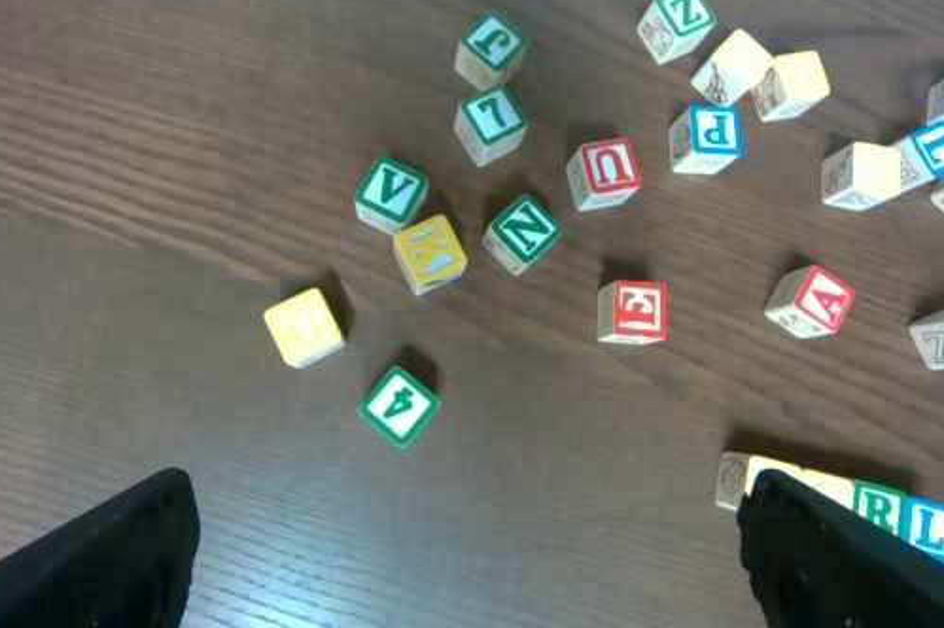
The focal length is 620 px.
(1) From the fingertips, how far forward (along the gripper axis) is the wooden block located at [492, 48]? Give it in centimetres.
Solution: 30.3
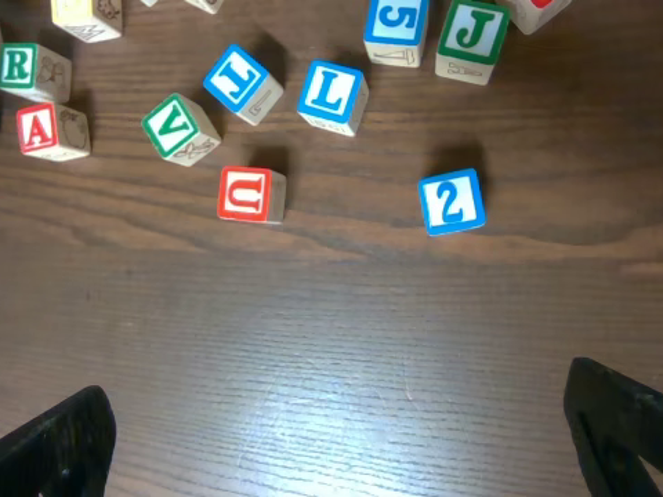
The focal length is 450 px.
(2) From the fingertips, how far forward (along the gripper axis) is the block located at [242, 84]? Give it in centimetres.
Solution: 19.6
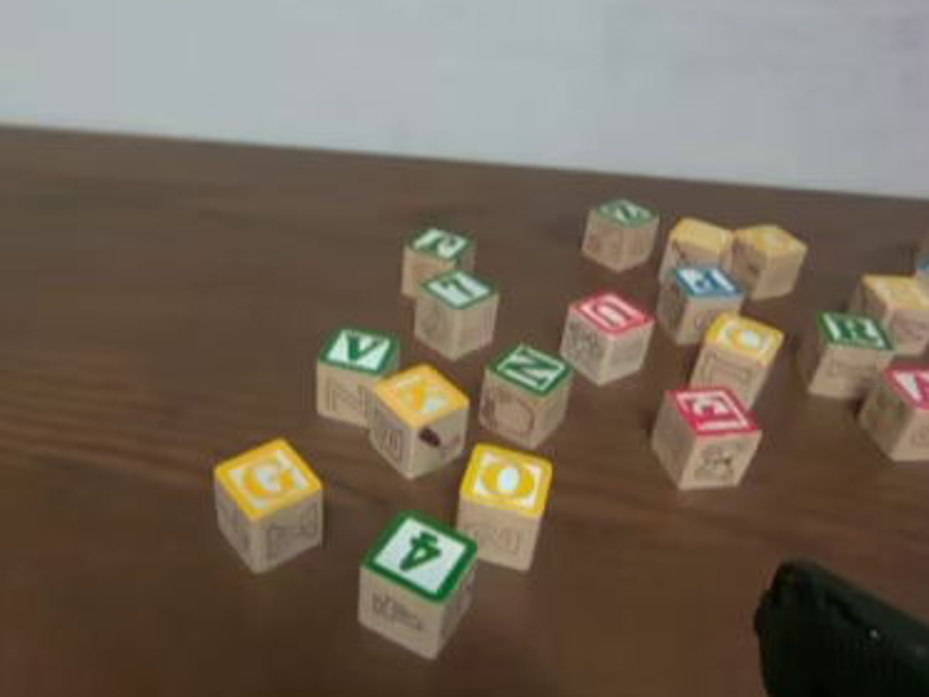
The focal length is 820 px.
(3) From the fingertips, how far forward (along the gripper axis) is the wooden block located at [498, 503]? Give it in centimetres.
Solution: 15.9
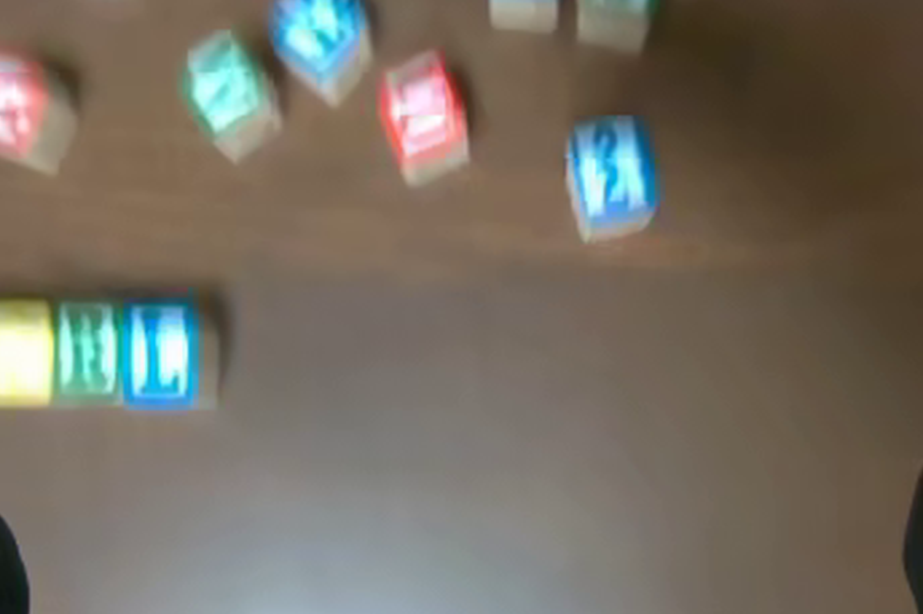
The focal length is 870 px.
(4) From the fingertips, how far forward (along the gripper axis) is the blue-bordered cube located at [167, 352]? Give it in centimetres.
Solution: 23.0
